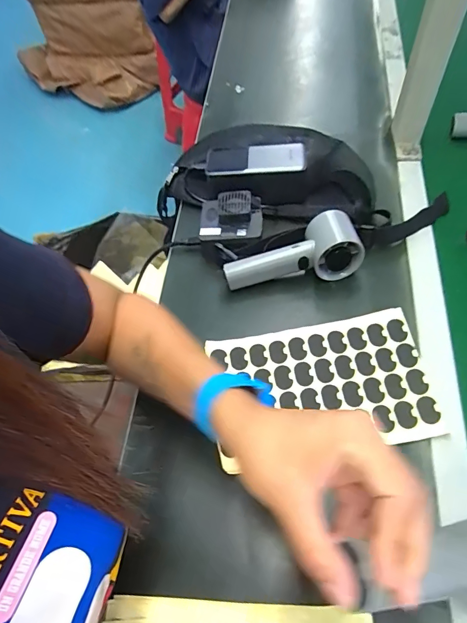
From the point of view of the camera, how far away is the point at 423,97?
139.4 cm

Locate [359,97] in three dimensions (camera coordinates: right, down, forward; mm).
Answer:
(222, -347, 744)

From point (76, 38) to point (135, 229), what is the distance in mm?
1820

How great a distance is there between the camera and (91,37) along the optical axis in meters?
2.267

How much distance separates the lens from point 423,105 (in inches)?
55.30

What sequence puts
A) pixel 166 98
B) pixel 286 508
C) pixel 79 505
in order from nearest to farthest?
pixel 286 508
pixel 79 505
pixel 166 98

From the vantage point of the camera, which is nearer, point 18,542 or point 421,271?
point 18,542

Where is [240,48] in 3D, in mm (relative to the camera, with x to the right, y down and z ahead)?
(29, -653, 1190)

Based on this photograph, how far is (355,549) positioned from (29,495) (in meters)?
0.163

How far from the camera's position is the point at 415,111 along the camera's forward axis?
1440 millimetres

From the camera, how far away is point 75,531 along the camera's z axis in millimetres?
187

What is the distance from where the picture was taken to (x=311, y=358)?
405 mm

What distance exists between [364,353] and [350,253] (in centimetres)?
12.1

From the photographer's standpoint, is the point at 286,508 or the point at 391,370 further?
the point at 391,370

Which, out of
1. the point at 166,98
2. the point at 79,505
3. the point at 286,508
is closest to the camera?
the point at 286,508

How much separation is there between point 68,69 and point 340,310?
95.75 inches

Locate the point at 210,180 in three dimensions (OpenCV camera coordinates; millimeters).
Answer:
(-27, -160, 557)

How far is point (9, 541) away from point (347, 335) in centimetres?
35.3

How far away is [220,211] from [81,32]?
2.228 metres

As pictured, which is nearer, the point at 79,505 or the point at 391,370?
the point at 79,505

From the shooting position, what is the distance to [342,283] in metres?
0.472

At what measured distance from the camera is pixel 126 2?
2.125 metres

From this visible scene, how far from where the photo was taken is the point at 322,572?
0.147 meters
